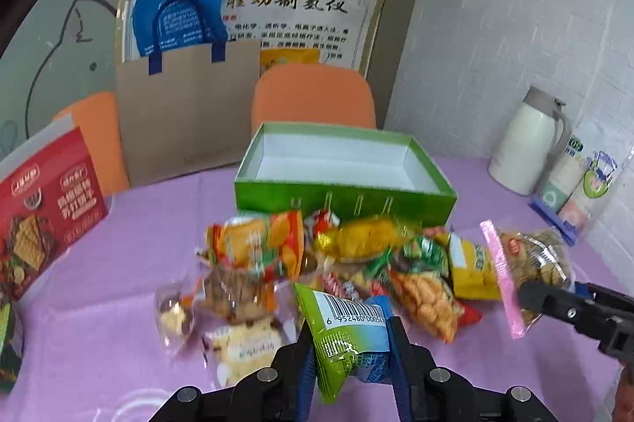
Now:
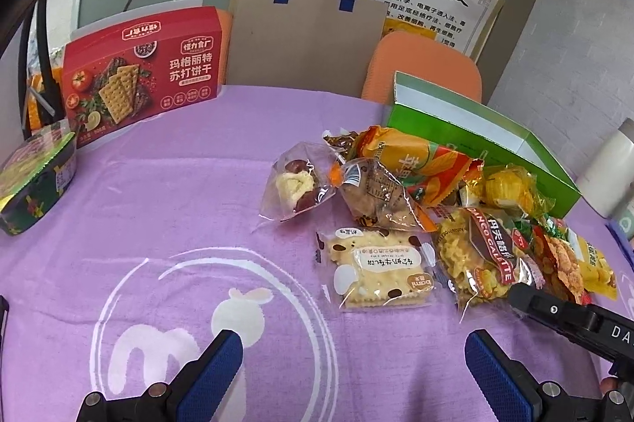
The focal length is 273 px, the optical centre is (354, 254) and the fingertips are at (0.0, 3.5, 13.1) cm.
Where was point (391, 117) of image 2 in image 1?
[238, 195]
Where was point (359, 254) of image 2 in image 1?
[232, 350]
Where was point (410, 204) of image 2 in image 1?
[254, 293]
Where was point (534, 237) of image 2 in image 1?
[390, 280]
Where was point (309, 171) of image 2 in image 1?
[177, 305]
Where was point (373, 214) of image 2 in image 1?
[230, 313]
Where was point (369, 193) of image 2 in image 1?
[219, 298]
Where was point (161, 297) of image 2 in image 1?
out of view
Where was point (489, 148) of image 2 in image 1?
[334, 191]
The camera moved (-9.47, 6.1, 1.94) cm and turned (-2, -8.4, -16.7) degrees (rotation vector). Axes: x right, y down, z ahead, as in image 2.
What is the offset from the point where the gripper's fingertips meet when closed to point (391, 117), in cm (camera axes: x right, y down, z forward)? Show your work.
In image 1: (238, 195)
Lens distortion: too large to triangulate
Estimated depth ≈ 24.9 cm
Right of the camera ≈ 3.8 cm
Down from the camera ≈ -13.8 cm
From the fingertips = (right, down, depth) - fingertips = (3.8, -13.8, 24.9) - (0.0, 3.5, 13.1) = (3.8, -17.3, 11.8) cm
Between the fingers? no
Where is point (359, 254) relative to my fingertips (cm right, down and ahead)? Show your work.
In image 1: (232, 350)
Lens distortion: too large to triangulate
Estimated depth ≈ 17.6 cm
Right of the camera = (x - centre x) · depth / focal length = (359 - 354) · 17.6 / 273 = 0.3 cm
Down from the camera = (y - centre y) · depth / focal length = (254 - 254) · 17.6 / 273 = 0.0 cm
From the fingertips = (right, down, depth) - fingertips = (0.3, 0.0, 17.6) - (0.0, 3.5, 13.1) = (0.3, -3.5, 4.5) cm
Between the fingers? no
